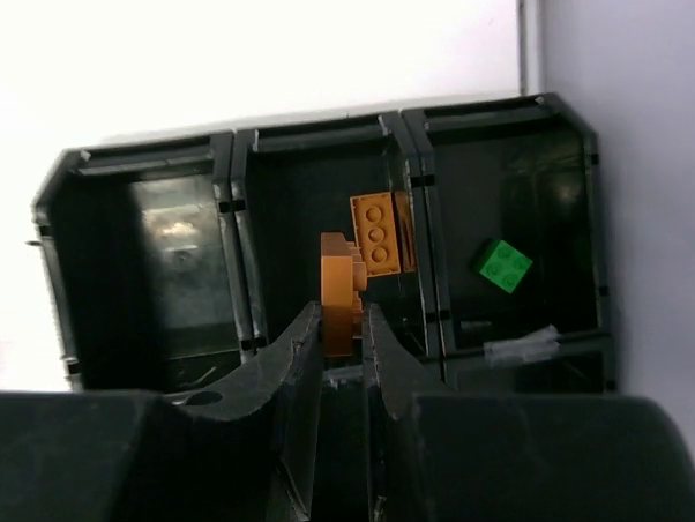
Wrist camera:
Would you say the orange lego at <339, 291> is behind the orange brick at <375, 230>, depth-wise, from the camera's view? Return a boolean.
false
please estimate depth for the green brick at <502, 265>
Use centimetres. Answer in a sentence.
The camera sees the green brick at <502, 265> at a depth of 36.2 centimetres.
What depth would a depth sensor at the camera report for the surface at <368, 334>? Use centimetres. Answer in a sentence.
Seen from the camera, the surface at <368, 334> lies at a depth of 11.0 centimetres.
